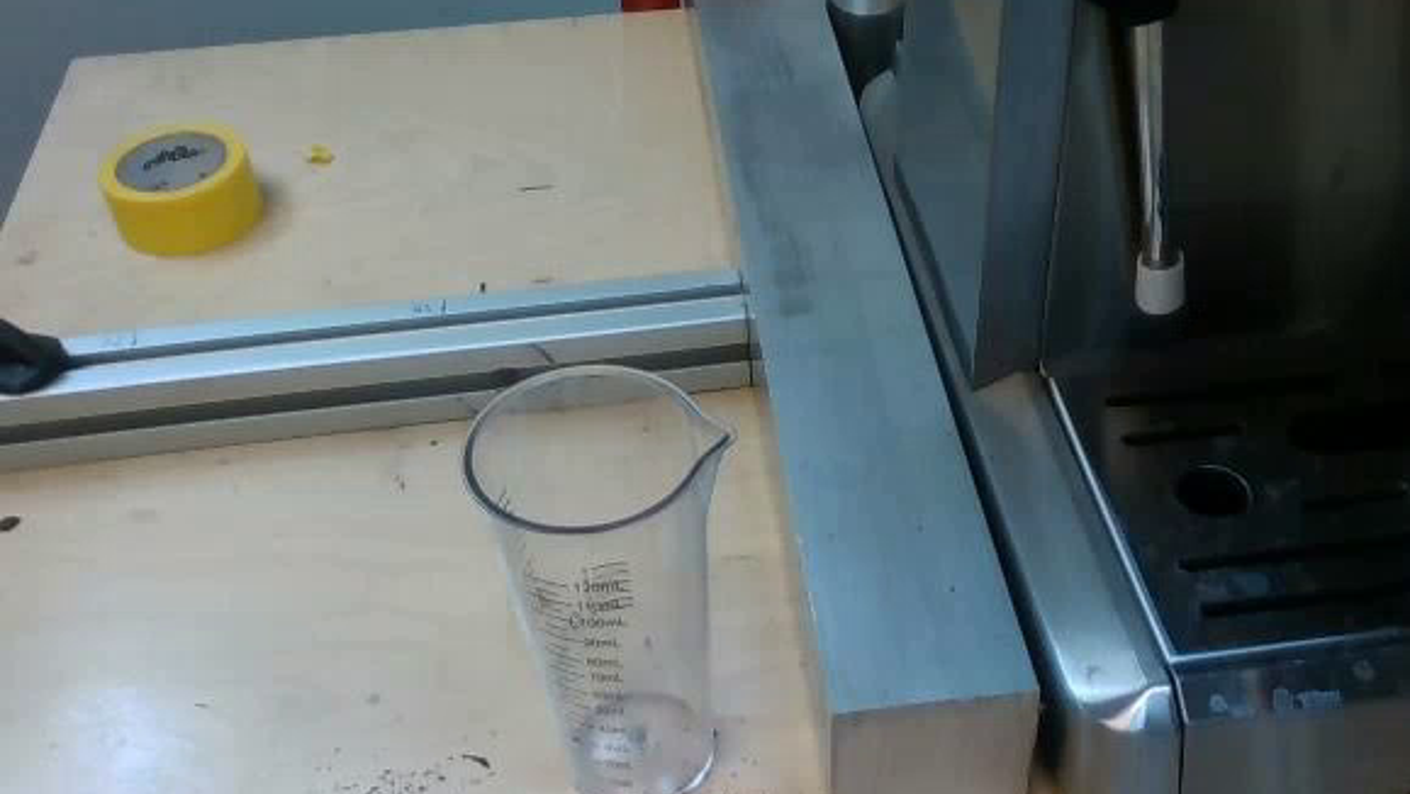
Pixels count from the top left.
* **the yellow tape roll at x=181, y=188 est. width (centimetres):** 5.7
* **the thin steam wand at x=1145, y=159 range from camera (centimetres):** 37.5
* **proximity winner the yellow tape roll at x=181, y=188 vs the square aluminium bar at x=877, y=476:** square aluminium bar
